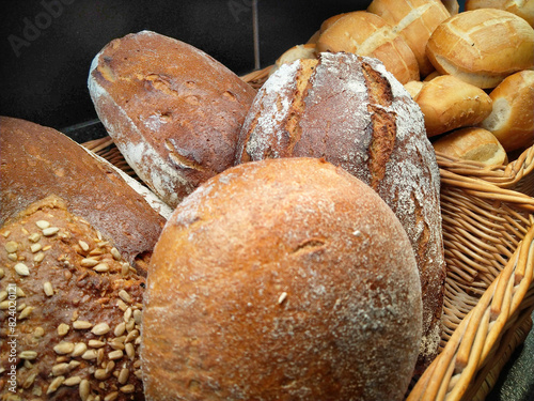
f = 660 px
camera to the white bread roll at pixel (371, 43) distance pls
66.0 centimeters
